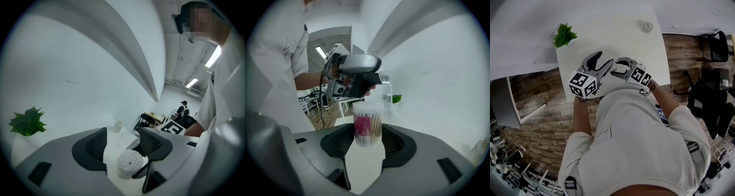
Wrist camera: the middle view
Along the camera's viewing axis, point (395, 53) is 44.9 cm out.
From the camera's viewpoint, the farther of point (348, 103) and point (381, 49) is point (348, 103).
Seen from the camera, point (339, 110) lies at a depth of 288.6 cm.
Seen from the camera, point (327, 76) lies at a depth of 11.4 cm.
